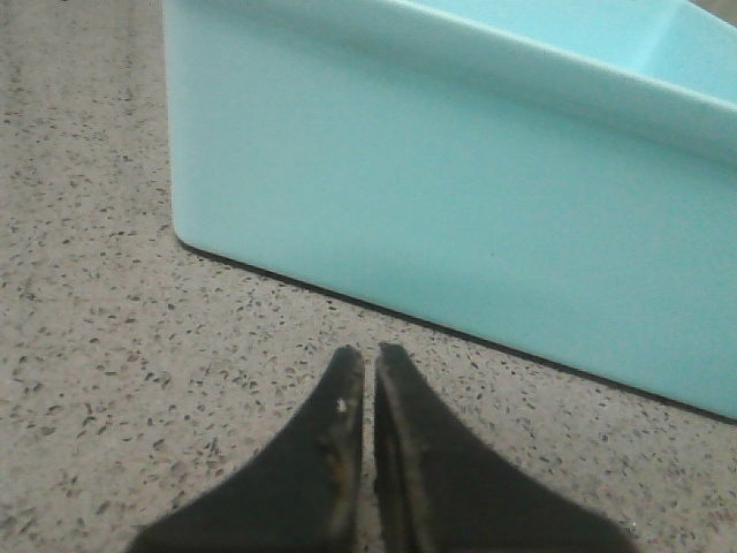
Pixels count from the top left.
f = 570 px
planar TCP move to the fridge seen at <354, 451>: No fridge in this image
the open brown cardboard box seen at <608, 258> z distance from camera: Not in the image
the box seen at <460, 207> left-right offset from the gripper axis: Right 0.03 meters
